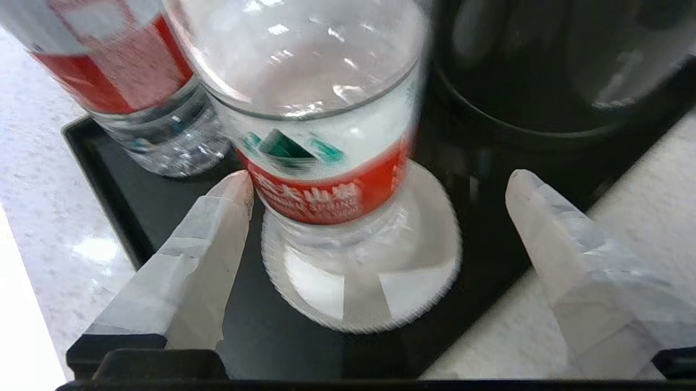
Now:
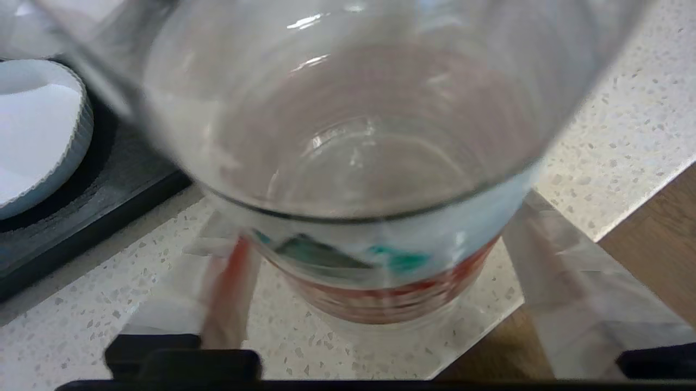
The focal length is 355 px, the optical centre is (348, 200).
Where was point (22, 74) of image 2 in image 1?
hidden
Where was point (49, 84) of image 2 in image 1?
hidden
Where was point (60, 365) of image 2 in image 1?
out of view
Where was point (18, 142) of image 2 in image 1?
hidden
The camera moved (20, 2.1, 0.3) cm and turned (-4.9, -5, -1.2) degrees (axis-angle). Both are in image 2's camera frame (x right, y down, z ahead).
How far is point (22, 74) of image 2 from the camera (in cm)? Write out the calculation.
Match in image 1: hidden, so can't triangulate
Estimated depth ~ 22.1 cm
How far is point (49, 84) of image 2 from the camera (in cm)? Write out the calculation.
Match in image 1: hidden, so can't triangulate
Estimated depth ~ 22.1 cm
